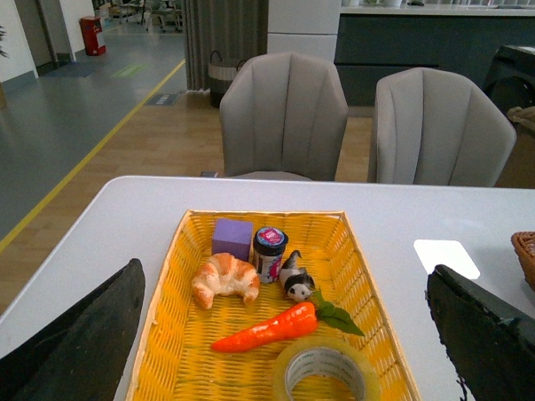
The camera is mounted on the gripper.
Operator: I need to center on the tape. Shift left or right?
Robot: Right.
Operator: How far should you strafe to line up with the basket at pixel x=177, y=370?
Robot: Left: 9.5 centimeters.
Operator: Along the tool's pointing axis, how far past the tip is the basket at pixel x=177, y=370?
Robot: 18.2 centimeters.
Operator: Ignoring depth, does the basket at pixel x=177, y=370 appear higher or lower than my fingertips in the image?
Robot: Lower.
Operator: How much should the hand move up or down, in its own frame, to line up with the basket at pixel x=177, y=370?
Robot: Down: 31.2 centimeters.
